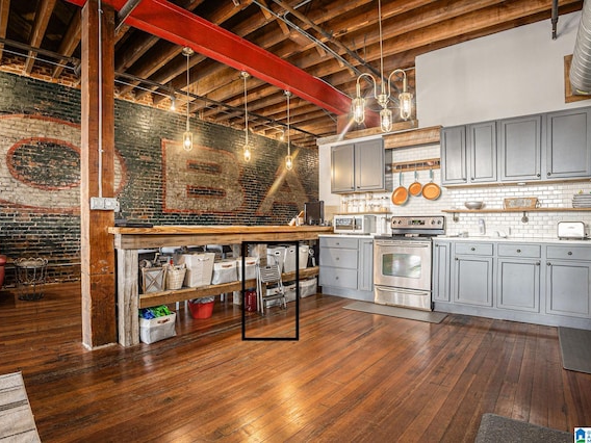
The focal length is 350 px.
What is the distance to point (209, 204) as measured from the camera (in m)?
8.18

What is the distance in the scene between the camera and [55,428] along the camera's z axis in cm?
201

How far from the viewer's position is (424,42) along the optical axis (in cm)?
523

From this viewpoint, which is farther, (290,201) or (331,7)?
(290,201)

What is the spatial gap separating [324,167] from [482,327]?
388 centimetres

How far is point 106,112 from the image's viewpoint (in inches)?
135

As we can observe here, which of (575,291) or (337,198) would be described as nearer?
(575,291)

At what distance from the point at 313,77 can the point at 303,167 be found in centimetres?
526

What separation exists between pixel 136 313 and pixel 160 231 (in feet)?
2.80

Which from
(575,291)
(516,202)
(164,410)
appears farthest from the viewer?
(516,202)

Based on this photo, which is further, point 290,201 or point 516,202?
point 290,201

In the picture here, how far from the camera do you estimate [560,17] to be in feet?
15.4

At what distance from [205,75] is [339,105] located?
8.98ft

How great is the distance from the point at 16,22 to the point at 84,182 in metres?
4.39

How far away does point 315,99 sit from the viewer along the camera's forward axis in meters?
6.59

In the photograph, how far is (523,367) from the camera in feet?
9.99

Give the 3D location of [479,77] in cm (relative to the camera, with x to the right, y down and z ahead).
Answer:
(268, -211, 527)

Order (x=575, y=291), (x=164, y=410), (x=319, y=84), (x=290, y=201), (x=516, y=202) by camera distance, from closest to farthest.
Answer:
(x=164, y=410) < (x=575, y=291) < (x=516, y=202) < (x=319, y=84) < (x=290, y=201)

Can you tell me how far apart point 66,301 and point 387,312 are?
465 centimetres

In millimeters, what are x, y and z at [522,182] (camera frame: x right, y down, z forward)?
(2969, -512, 4740)

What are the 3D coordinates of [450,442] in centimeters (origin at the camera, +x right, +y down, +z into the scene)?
(85, 122, 198)

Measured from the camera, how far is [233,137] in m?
8.90

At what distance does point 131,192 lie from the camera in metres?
6.85
